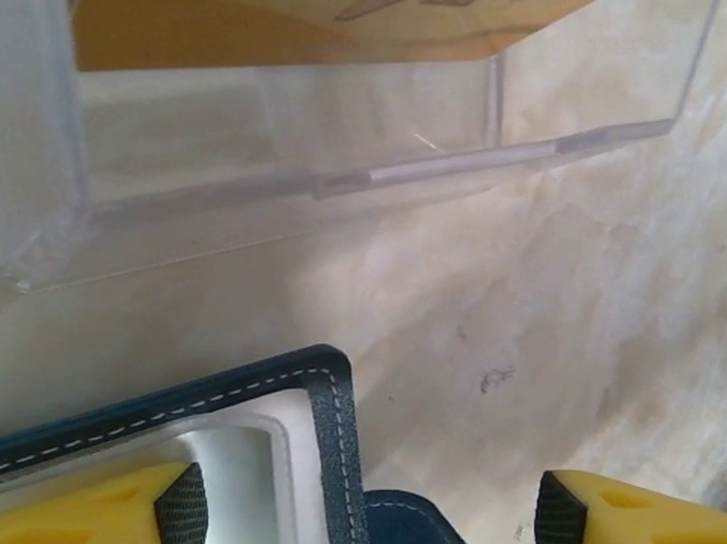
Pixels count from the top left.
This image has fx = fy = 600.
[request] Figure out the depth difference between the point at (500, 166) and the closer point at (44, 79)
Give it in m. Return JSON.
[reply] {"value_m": 0.066}
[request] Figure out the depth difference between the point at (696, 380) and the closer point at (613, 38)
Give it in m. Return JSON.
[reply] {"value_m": 0.111}
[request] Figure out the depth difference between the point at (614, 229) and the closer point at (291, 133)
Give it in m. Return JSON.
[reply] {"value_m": 0.083}
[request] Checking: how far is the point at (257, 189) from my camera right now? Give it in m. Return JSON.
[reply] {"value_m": 0.108}
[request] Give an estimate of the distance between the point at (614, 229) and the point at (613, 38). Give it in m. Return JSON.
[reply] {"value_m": 0.060}
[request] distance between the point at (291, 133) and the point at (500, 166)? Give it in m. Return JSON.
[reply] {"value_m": 0.062}
